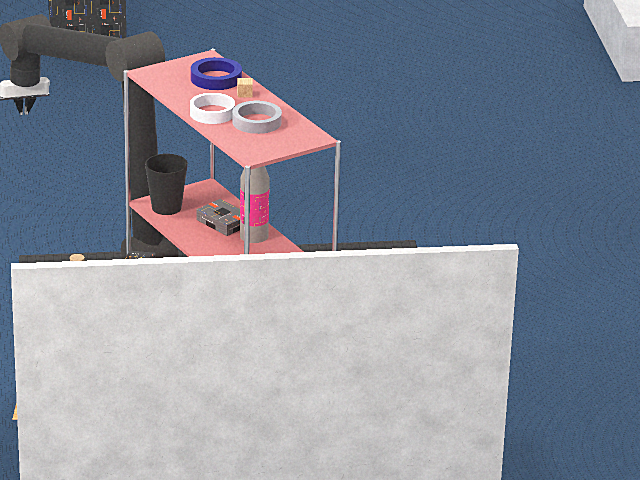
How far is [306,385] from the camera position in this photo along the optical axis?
468.6 centimetres

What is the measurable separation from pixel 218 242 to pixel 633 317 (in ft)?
6.36

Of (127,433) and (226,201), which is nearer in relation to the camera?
(127,433)

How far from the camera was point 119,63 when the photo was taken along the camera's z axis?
522.6 cm

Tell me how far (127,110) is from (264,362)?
747 millimetres

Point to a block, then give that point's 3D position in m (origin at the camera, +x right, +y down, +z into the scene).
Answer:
(245, 87), at (-0.151, -0.310, 4.970)

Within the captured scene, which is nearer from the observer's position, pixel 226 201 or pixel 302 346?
pixel 302 346

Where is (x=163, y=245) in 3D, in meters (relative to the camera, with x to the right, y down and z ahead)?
(-0.348, 0.012, 5.428)

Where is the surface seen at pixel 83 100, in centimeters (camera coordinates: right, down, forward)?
(-74.9, -44.2, 774.4)

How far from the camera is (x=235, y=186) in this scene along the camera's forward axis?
23.873 feet

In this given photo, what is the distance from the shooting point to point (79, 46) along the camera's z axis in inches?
212.37

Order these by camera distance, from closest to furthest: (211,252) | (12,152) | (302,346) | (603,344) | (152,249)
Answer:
1. (302,346)
2. (211,252)
3. (152,249)
4. (603,344)
5. (12,152)

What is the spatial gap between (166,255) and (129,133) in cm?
39.3

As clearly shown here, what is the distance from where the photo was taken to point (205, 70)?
5.08 m

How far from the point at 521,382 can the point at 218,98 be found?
5.752 ft

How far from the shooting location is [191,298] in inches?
179.42

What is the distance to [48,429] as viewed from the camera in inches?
183.61

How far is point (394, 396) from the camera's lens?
4.72 m
